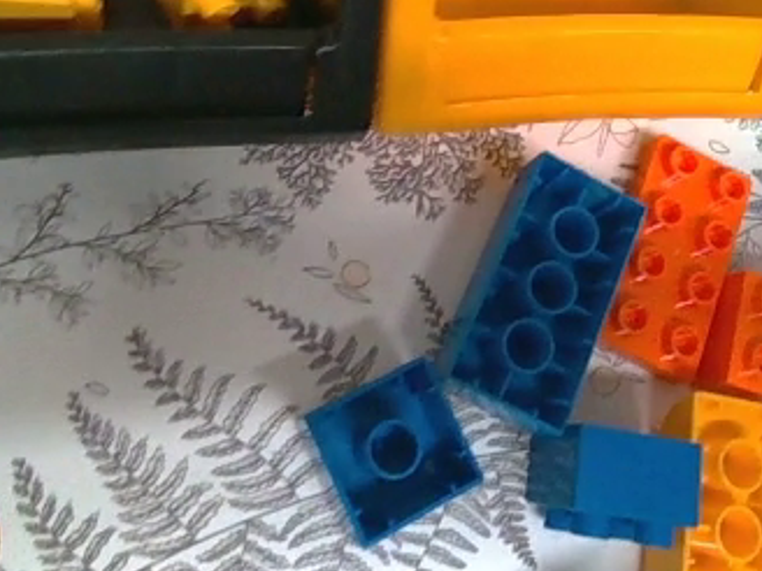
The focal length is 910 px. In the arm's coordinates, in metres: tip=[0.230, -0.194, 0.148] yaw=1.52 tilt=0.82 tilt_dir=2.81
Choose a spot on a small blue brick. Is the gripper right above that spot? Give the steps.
Small blue brick: at (393, 449)
Spot straight below the gripper: (279, 483)
Offset right in the picture ≈ 0.024 m
Offset up in the picture ≈ 0.007 m
Picture right, in the arm's axes = (cos(yaw), sin(yaw)) = (cos(1.52), sin(1.52)) = (0.051, 0.999)
Picture up, in the arm's axes = (-sin(yaw), cos(yaw)) = (-0.999, 0.051)
Move = offset right × picture right + offset up × picture up = 0.024 × (0.051, 0.999) + 0.007 × (-0.999, 0.051) = (-0.006, 0.024) m
Target = tip + move = (0.230, -0.194) + (-0.006, 0.024) = (0.224, -0.170) m
Length of the move = √((-0.006)² + 0.024²) = 0.025 m
Lined up (within 0.02 m)? 0.025 ≥ 0.02, so no
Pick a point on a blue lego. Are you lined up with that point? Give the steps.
Blue lego: at (551, 263)
Spot straight below the gripper: (279, 483)
Offset right in the picture ≈ 0.062 m
Offset up in the picture ≈ 0.051 m
Picture right, in the arm's axes = (cos(yaw), sin(yaw)) = (cos(1.52), sin(1.52)) = (0.051, 0.999)
Picture up, in the arm's axes = (-sin(yaw), cos(yaw)) = (-0.999, 0.051)
Move = offset right × picture right + offset up × picture up = 0.062 × (0.051, 0.999) + 0.051 × (-0.999, 0.051) = (-0.048, 0.065) m
Target = tip + move = (0.230, -0.194) + (-0.048, 0.065) = (0.182, -0.129) m
Length of the move = √((-0.048)² + 0.065²) = 0.081 m
Lined up (within 0.02 m)? 0.081 ≥ 0.02, so no
